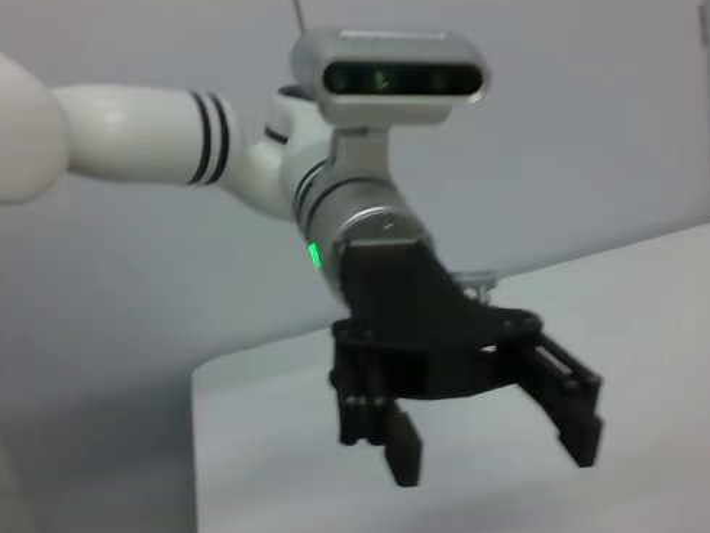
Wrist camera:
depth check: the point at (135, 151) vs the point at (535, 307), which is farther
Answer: The point at (535, 307)
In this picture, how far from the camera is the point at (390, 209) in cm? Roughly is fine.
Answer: About 45cm
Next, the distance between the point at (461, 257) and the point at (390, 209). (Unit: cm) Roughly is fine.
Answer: About 49cm
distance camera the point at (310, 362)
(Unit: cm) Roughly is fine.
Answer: About 84cm
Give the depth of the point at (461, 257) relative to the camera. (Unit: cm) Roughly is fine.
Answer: About 94cm
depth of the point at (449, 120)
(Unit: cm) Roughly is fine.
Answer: About 89cm
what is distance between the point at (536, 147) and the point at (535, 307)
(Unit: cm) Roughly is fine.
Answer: About 18cm
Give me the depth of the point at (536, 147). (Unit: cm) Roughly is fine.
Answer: About 92cm
